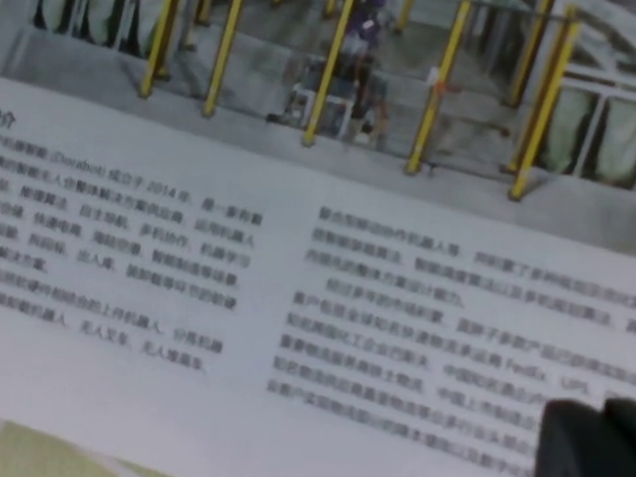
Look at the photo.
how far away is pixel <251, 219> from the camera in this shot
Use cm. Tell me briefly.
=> Pixel <251, 219> sits about 19.0 cm away.
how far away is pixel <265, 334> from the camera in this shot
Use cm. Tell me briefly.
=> Pixel <265, 334> sits about 18.5 cm away.
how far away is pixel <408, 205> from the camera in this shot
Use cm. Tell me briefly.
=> Pixel <408, 205> sits about 18.6 cm away.
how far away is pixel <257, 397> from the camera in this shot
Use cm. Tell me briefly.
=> Pixel <257, 397> sits about 18.3 cm away.
